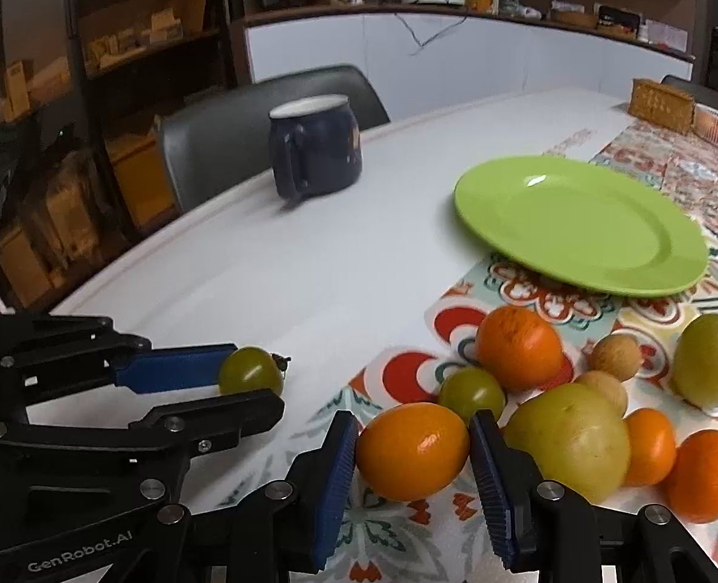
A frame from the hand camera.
1. Estimate the camera's range to the point at (441, 61). Answer in millimeters.
1207
2. Tell me the distance between the camera and the point at (141, 300). Answer in millimeters.
269
3. how far away is the point at (496, 561) from the camera in this shot
Answer in millimeters.
105
4. Now find how far the point at (357, 378) is from the point at (141, 300). Answer in millimeters.
202
5. Which of these is closer to the viewer: the point at (606, 541) or the point at (357, 378)?
point at (606, 541)
